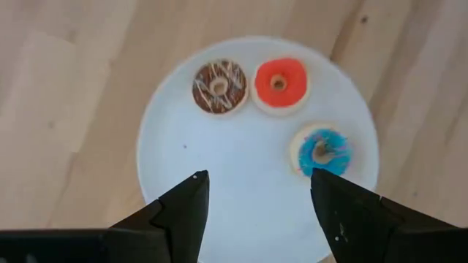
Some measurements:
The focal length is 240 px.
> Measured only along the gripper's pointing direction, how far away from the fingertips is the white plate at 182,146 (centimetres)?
10.2
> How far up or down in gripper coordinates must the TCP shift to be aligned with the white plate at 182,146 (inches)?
down 1.2
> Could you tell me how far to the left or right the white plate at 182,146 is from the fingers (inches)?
left 2.3
